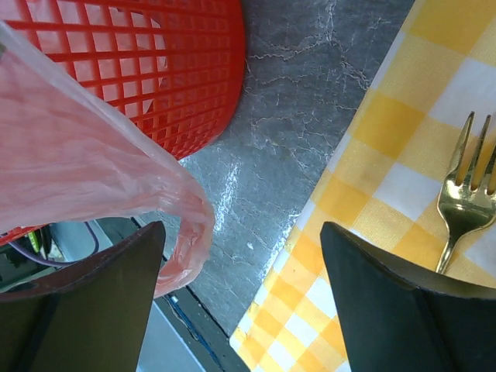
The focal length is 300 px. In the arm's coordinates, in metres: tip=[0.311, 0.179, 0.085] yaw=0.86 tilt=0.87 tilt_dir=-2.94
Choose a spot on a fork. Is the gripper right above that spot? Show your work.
Fork: pixel (466, 204)
Where the gripper would land: (314, 190)
Gap right in the picture ≈ 0.078 m
Gap up in the picture ≈ 0.015 m (measured in the arm's xy plane; from this camera angle, the point appears below the landing spot)
Picture right, in the arm's axes = (cos(yaw), sin(yaw)) = (cos(0.86), sin(0.86)) = (0.652, 0.758)
Picture up, in the arm's axes = (-sin(yaw), cos(yaw)) = (-0.758, 0.652)
Move = gap right × picture right + gap up × picture up = 0.078 × (0.652, 0.758) + 0.015 × (-0.758, 0.652) = (0.039, 0.069) m
Target = tip + move = (0.311, 0.179) + (0.039, 0.069) = (0.350, 0.248) m
Distance to move = √(0.039² + 0.069²) = 0.079 m
Lined up (within 0.02 m)? 0.079 ≥ 0.02, so no
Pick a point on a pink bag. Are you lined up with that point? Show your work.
Pink bag: pixel (78, 163)
Where the gripper would land: (314, 190)
Gap right in the picture ≈ -0.038 m
Gap up in the picture ≈ 0.039 m
Picture right, in the arm's axes = (cos(yaw), sin(yaw)) = (cos(0.86), sin(0.86)) = (0.652, 0.758)
Picture up, in the arm's axes = (-sin(yaw), cos(yaw)) = (-0.758, 0.652)
Move = gap right × picture right + gap up × picture up = -0.038 × (0.652, 0.758) + 0.039 × (-0.758, 0.652) = (-0.054, -0.003) m
Target = tip + move = (0.311, 0.179) + (-0.054, -0.003) = (0.257, 0.176) m
Distance to move = √((-0.054)² + (-0.003)²) = 0.054 m
Lined up (within 0.02 m)? 0.054 ≥ 0.02, so no
